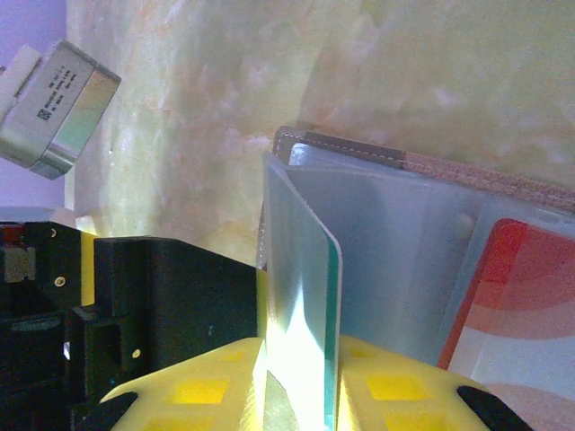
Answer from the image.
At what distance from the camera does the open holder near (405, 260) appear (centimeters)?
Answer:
10.0 cm.
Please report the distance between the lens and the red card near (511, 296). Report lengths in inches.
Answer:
3.1 in.
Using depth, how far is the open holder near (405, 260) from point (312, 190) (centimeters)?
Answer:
3.8 cm.
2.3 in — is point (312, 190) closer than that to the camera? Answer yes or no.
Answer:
No.
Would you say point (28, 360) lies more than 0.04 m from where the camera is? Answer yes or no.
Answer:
Yes.
